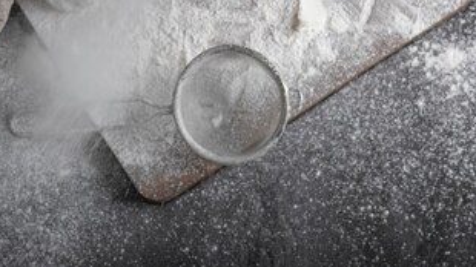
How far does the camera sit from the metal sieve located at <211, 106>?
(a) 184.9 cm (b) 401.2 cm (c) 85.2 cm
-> (c) 85.2 cm
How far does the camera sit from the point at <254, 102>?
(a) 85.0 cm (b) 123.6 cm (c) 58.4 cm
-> (a) 85.0 cm
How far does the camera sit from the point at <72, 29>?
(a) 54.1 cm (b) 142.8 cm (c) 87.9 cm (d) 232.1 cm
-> (c) 87.9 cm
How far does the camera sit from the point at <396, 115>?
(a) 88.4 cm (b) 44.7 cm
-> (a) 88.4 cm
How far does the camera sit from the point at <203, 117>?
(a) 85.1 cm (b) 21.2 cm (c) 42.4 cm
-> (a) 85.1 cm
